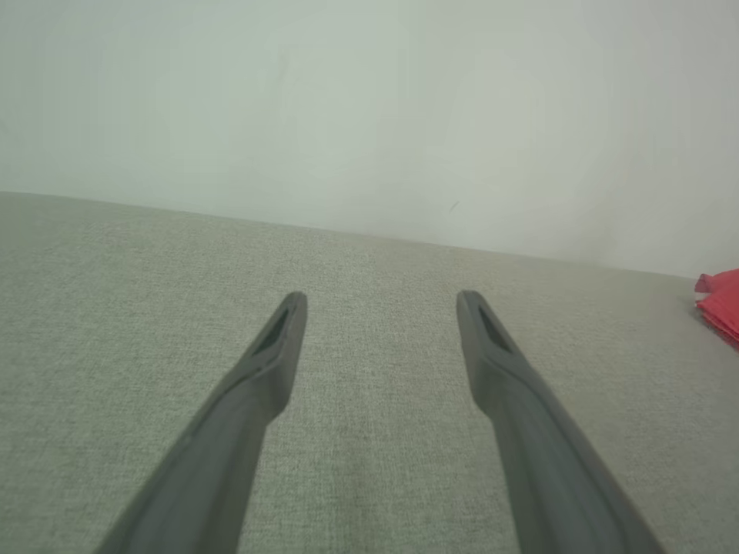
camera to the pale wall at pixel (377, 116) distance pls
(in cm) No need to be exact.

49 centimeters from the camera.

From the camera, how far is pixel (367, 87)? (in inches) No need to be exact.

Roughly 18 inches from the viewpoint.

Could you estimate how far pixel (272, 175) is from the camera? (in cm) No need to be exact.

50 centimeters or so.

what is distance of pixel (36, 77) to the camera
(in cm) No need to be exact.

Somewhere near 41 centimeters.

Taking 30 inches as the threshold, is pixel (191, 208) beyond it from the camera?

no

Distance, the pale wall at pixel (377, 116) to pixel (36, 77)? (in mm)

approx 389 millimeters

